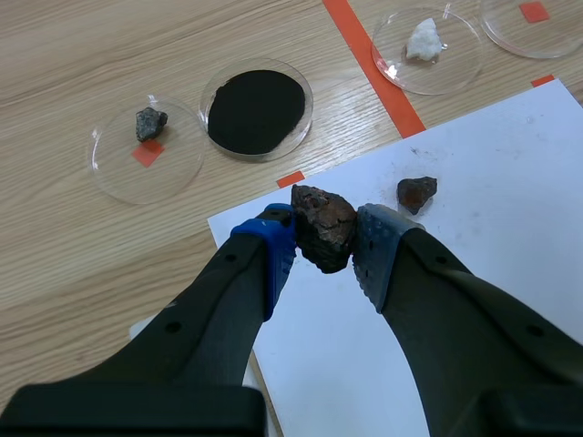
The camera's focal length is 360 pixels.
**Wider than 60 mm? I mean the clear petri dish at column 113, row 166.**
Yep

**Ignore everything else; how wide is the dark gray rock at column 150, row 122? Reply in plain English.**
20 mm, roughly.

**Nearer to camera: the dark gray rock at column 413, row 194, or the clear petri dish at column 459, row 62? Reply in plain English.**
The dark gray rock, I think.

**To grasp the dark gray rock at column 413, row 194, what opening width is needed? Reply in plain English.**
I'd say 26 mm.

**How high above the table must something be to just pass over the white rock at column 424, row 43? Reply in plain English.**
Its top is 16 mm up.

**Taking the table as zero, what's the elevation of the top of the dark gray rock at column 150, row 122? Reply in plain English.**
It reaches 18 mm.

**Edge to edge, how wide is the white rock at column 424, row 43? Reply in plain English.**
My estimate is 25 mm.

